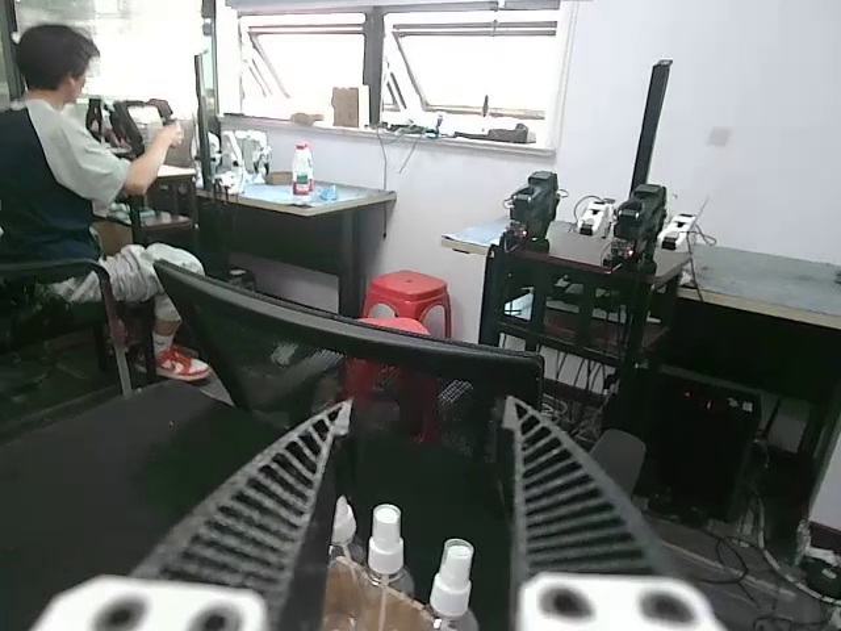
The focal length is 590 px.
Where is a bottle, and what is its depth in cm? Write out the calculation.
Position in the image: (302, 163)
Edges: (302, 142), (302, 193)
Span in pixels = 193 − 142 = 51 px
Actual span ≈ 18.0 cm
Distance from the camera = focal length × actual span ÷ span in pixels = 590 × 18.0 ÷ 51 = 208.2 cm
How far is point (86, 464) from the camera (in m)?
0.627
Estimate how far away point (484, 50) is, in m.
2.015
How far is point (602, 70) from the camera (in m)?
1.739
